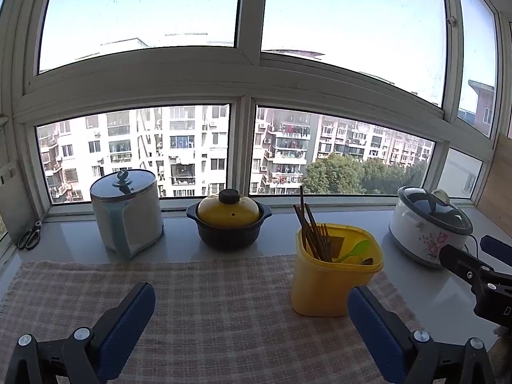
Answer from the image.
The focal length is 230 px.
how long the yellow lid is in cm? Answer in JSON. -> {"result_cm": 14.0}
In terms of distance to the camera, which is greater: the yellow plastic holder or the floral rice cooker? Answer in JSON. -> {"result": "floral rice cooker"}
